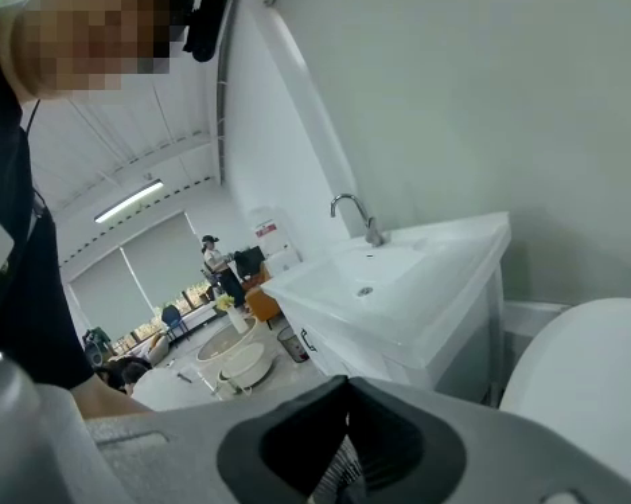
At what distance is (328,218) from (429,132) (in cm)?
73.5

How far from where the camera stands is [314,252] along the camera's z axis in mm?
1720

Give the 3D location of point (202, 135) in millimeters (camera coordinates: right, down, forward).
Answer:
(-1771, -1826, 2842)

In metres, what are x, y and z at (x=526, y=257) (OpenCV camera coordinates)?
(0.714, -0.004, 0.480)

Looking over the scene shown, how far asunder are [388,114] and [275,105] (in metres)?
0.818

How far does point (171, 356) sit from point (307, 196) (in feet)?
13.515

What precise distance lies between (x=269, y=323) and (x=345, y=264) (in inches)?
80.91

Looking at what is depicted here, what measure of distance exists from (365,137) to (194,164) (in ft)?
12.724

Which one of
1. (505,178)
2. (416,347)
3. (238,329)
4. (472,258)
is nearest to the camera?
(416,347)

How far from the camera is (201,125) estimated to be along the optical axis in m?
2.657

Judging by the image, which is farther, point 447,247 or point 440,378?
point 447,247

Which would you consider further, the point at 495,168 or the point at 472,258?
the point at 495,168

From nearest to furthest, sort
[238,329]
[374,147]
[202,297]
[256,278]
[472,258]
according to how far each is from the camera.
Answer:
[472,258], [374,147], [238,329], [256,278], [202,297]

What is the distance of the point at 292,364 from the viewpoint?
5.435 feet

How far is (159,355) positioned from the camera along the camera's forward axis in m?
3.466

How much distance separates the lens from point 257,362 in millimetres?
1601

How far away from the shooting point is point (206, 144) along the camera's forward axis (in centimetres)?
288.3

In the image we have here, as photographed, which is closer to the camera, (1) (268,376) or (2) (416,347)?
(2) (416,347)

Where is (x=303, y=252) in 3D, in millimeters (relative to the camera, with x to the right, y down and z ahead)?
(-116, -1, 1958)

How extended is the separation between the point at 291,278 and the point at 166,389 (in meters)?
2.728

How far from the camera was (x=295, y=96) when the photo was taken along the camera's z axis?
104.5cm

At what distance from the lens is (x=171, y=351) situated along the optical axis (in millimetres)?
3617

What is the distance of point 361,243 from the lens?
1012 millimetres
